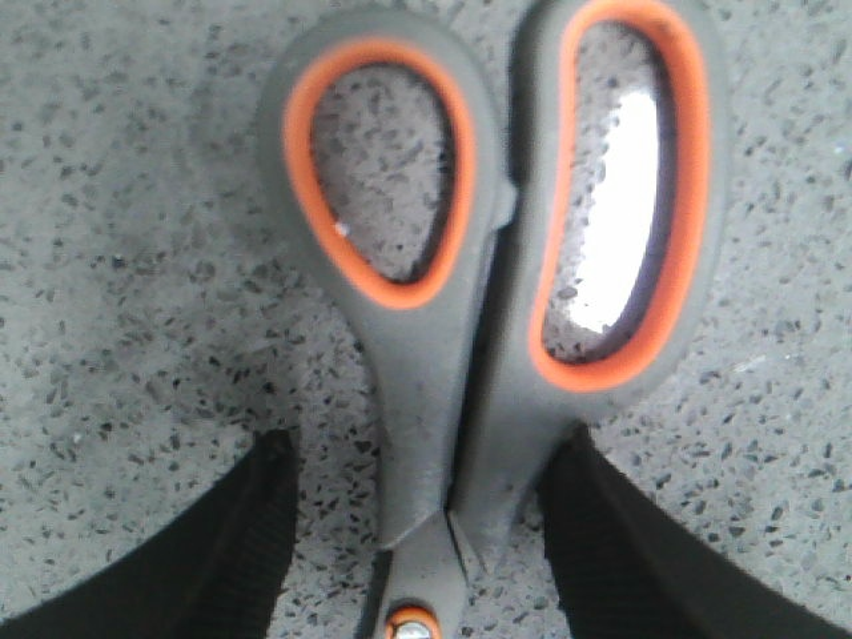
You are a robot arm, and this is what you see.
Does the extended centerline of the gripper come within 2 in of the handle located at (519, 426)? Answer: yes
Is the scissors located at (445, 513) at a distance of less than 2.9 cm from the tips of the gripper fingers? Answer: yes
